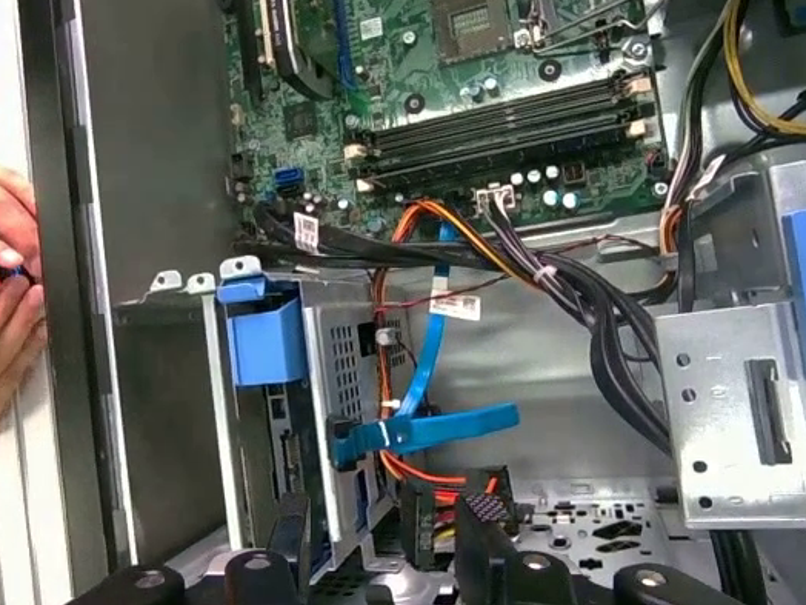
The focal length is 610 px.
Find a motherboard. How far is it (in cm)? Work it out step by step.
Pixel: (452, 54)
Edge pixels: (230, 74), (653, 63)
Size in pixels = √((653 − 230)² + (74 − 63)²) = 423 px
True size ≈ 24.9 cm
Distance from the camera = focal length × true size / size in pixels = 610 × 24.9 / 423 = 35.9 cm
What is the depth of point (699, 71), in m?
0.29
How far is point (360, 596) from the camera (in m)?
0.23
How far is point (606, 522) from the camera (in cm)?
29.2
